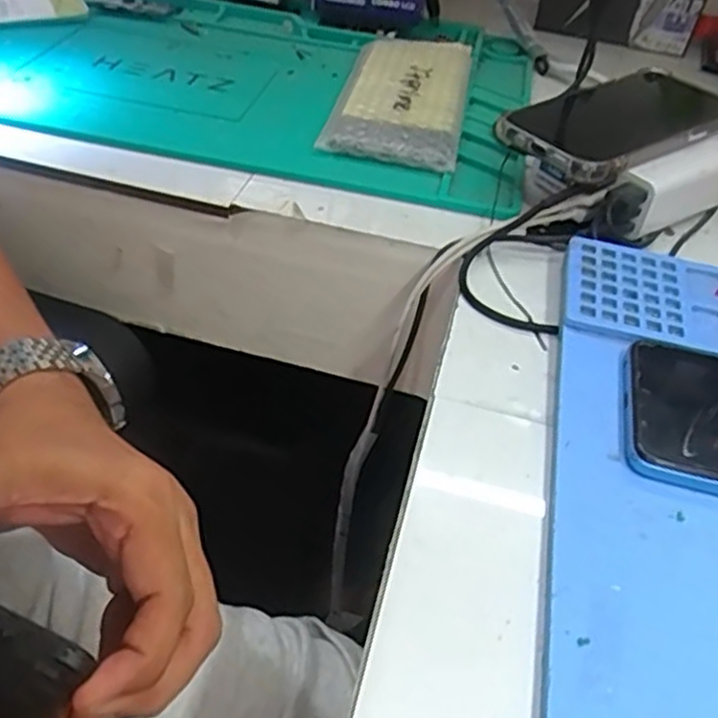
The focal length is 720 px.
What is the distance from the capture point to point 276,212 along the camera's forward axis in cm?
41.9

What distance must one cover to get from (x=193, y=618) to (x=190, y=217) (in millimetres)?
244

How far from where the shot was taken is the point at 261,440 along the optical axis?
63.3 cm

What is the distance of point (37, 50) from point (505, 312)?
16.65 inches

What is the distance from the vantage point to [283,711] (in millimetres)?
374

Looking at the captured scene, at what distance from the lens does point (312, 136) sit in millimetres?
474

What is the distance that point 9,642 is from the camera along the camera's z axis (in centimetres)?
23.2

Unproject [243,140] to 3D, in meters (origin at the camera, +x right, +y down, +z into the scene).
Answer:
(-0.076, -0.144, 0.472)

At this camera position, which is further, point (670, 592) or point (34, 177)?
point (34, 177)

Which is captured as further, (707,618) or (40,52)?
(40,52)

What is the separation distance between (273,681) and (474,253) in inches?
10.14

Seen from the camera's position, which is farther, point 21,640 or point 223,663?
point 223,663

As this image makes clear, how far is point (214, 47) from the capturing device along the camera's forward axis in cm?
58.2

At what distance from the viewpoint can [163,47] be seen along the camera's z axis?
56.7cm

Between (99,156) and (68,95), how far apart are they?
7.2cm

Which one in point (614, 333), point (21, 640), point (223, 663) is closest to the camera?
point (21, 640)

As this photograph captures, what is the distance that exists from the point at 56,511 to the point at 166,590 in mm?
54

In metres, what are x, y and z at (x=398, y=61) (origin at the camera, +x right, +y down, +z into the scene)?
(0.029, -0.222, 0.535)

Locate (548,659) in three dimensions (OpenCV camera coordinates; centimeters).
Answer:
(6.1, 9.6, 22.9)

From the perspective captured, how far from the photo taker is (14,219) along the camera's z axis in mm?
462

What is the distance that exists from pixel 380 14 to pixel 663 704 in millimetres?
574

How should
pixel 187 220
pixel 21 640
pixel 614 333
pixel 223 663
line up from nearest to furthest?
pixel 21 640
pixel 614 333
pixel 223 663
pixel 187 220

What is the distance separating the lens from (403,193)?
1.439 feet
